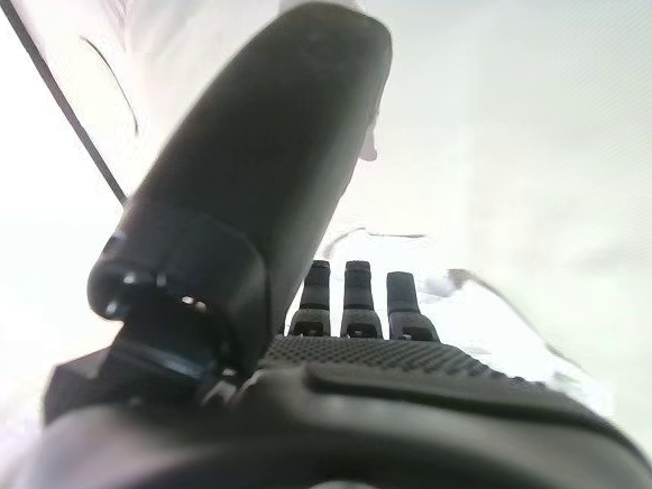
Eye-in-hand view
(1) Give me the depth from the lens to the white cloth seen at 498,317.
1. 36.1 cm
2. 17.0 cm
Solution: 1
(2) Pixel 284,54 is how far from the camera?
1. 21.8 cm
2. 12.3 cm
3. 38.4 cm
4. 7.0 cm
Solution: 4
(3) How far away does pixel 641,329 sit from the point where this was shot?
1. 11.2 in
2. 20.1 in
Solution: 1
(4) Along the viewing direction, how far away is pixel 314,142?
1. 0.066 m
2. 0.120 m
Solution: 1
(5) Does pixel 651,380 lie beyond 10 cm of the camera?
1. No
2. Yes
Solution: 2
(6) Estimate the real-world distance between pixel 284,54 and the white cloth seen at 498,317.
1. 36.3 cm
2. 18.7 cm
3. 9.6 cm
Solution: 1
